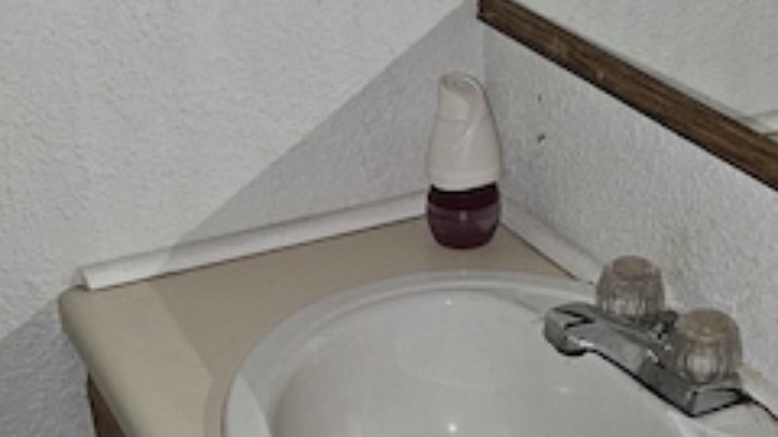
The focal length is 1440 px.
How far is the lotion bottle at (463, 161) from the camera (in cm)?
136.3
